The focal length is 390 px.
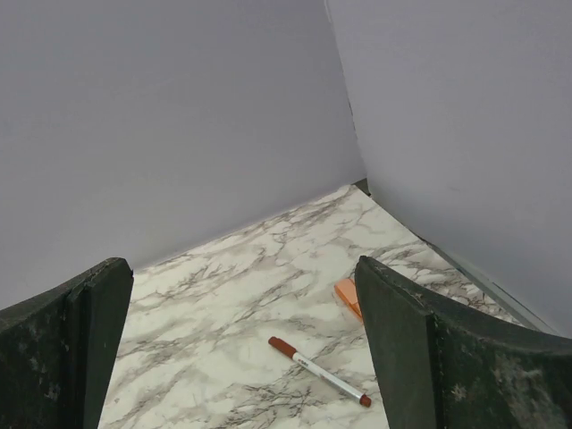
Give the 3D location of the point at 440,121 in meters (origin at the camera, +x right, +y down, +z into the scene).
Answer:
(0.184, -0.112, 0.481)

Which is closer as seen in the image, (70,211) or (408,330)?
(408,330)

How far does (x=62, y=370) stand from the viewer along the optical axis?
93 mm

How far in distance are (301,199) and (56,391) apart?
0.68 meters

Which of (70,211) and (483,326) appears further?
(70,211)

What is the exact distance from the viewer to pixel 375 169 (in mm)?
724

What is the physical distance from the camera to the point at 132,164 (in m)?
0.65

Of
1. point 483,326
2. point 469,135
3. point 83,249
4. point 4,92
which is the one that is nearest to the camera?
point 483,326

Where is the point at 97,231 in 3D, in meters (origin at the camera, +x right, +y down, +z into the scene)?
(-0.341, 0.030, 0.677)

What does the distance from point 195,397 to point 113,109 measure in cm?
44.8

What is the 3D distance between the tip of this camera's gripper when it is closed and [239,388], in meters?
0.34

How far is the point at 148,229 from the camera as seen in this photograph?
70.1 cm

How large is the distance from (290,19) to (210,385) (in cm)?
55.2

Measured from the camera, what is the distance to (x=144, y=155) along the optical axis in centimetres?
64.5

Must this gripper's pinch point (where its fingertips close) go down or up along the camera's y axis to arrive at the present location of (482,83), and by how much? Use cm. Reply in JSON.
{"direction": "up", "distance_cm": 14.7}

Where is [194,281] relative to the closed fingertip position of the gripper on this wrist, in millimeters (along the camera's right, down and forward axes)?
(-135, 92, 485)

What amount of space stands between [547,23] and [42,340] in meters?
0.38

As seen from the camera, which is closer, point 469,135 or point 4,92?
point 469,135

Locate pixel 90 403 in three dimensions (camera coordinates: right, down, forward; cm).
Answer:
(-5.7, 5.6, 10.9)

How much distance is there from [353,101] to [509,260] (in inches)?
14.54

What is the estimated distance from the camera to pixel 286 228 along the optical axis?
69.6 centimetres

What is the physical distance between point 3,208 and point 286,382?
21.65 inches

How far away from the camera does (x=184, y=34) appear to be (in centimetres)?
58.8

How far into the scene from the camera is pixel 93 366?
4.33 inches

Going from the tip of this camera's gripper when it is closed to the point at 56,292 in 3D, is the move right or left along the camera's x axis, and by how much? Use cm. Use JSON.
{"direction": "left", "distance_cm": 4.5}

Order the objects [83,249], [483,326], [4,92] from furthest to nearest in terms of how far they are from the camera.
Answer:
[83,249] → [4,92] → [483,326]

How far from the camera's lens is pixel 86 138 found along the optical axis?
1.995ft
